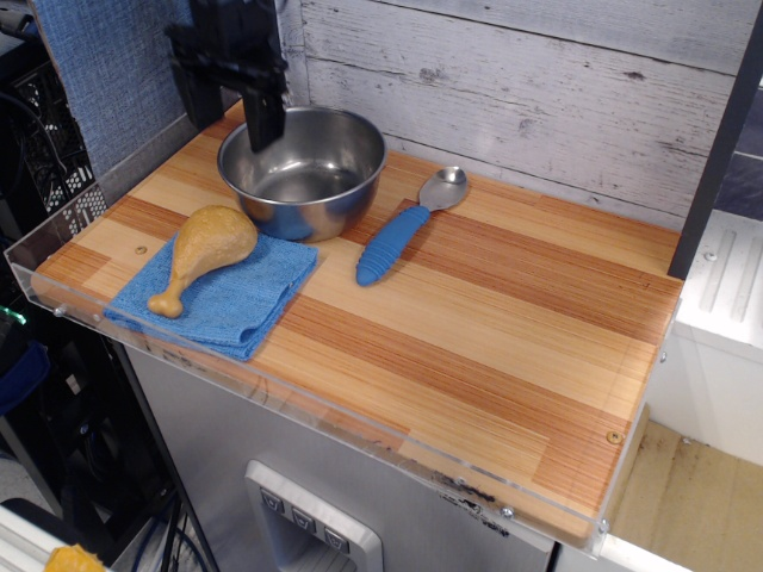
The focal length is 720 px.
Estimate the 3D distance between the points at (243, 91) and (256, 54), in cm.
2.4
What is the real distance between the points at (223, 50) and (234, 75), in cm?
2.5
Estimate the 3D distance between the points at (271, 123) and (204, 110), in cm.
5.7
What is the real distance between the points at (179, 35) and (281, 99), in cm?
8.7
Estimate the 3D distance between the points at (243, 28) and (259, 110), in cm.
5.1
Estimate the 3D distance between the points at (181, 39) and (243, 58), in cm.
5.2
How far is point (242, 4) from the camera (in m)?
0.446
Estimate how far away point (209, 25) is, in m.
0.446
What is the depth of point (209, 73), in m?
0.484
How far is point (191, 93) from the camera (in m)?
0.495
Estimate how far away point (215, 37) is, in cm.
44.9
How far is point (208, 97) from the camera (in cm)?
50.9
